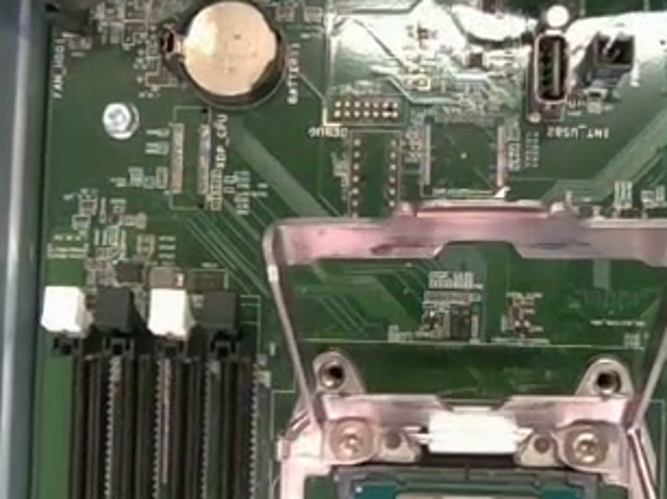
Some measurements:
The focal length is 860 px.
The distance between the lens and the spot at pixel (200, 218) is 18.4 centimeters.
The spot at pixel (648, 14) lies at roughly 17.5 centimeters from the camera.
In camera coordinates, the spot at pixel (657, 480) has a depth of 16.6 centimeters.
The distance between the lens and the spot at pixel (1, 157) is 17.7 centimeters.
